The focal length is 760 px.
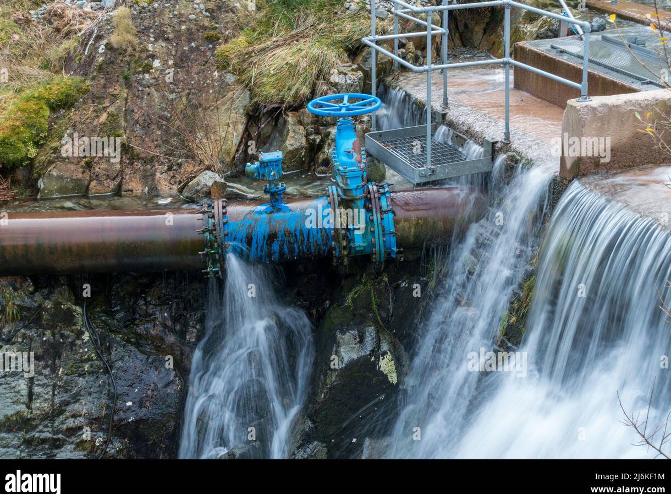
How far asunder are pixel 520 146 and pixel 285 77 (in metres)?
3.58

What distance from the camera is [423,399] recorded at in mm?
6879

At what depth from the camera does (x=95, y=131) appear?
9.38m

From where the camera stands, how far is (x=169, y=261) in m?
7.20

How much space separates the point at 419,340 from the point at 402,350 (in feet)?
0.64

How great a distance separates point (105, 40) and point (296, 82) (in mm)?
2611

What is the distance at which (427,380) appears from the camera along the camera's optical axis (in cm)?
696

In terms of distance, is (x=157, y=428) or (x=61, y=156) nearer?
(x=157, y=428)

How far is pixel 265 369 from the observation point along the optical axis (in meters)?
7.42

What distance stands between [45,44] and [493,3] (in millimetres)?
7103

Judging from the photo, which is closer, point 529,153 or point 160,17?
point 529,153

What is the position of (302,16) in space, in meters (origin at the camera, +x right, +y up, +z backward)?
(-0.47, 3.21, -10.66)

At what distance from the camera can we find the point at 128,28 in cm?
983

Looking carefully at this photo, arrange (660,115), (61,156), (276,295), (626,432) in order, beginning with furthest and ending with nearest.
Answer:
(61,156)
(276,295)
(660,115)
(626,432)

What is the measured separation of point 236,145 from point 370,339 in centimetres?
355

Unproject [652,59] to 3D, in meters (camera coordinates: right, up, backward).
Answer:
(3.27, 1.93, -7.86)

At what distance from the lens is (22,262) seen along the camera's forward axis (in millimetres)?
7123

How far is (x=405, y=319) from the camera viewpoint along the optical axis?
24.1 feet

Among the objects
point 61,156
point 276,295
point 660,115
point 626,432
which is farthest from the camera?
point 61,156

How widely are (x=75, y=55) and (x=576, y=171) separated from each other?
23.2ft

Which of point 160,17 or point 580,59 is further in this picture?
point 160,17

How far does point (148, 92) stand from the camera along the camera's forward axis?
9.61m

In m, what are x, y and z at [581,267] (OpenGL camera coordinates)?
(1.92, -0.16, -5.96)
